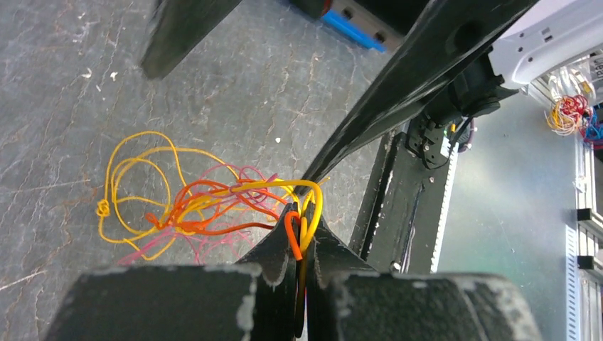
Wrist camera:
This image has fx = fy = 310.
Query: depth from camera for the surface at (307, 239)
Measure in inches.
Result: The camera is 3.8in from the surface at (307, 239).
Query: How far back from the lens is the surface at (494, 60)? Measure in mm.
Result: It's about 417mm away.
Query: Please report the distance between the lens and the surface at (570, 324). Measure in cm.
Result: Roughly 58.6cm.
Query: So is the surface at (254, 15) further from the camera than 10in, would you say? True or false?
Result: True.
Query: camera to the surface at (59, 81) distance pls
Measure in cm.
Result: The camera is 31.8cm from the surface at (59, 81).
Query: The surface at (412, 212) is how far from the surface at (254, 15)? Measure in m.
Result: ~0.384m
